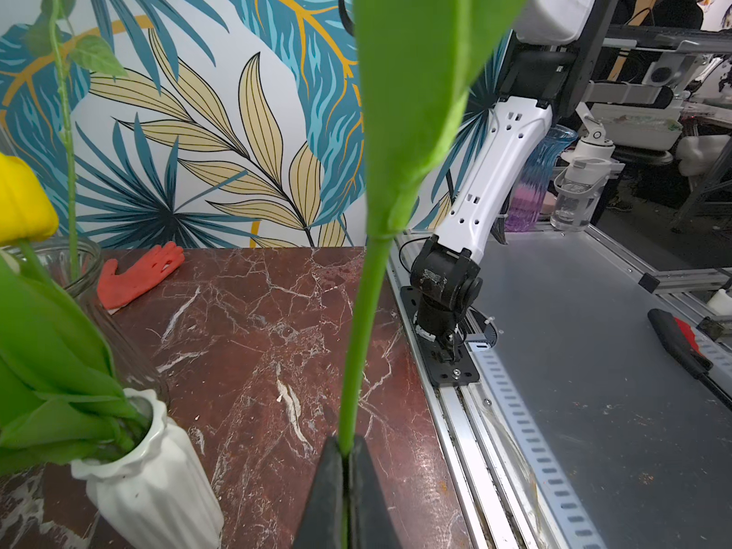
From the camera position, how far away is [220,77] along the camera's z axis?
0.534 meters

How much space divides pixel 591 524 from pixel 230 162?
0.746 metres

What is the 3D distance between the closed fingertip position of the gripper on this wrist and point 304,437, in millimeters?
312

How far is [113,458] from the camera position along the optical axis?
6.64 inches

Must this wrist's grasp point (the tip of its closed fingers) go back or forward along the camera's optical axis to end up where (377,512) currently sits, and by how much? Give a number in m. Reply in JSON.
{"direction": "back", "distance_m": 0.030}

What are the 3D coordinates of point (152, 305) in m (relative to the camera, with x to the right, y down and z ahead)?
(-0.369, 0.051, 0.504)

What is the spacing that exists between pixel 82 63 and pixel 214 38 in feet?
1.078

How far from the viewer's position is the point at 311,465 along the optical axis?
34.5 cm

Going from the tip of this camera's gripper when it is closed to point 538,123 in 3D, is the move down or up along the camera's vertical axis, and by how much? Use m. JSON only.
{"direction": "up", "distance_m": 0.223}

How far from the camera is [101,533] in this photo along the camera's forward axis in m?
0.276

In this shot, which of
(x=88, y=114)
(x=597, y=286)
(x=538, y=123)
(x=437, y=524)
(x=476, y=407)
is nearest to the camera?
(x=437, y=524)

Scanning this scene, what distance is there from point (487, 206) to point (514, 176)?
0.052 meters

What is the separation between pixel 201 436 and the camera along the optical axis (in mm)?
353

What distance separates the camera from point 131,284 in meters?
0.525

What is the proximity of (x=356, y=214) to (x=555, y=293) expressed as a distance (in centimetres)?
44.1

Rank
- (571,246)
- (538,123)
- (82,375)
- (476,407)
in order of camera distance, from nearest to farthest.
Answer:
(82,375) < (538,123) < (476,407) < (571,246)

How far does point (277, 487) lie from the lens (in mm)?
324

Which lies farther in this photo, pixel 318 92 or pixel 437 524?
pixel 318 92

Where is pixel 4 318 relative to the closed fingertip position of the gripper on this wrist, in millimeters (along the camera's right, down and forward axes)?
(-142, -33, 20)

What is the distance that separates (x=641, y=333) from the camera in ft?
1.853

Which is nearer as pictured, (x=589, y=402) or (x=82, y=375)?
(x=82, y=375)

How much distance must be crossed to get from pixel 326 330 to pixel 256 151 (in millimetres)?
377

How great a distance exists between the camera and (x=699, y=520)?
35.0cm

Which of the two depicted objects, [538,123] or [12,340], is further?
[538,123]

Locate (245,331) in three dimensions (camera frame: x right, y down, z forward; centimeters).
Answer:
(-19.6, 8.6, 48.4)

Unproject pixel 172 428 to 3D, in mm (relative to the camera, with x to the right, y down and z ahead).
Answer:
(-136, 101, 205)

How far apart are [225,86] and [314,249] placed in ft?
1.100
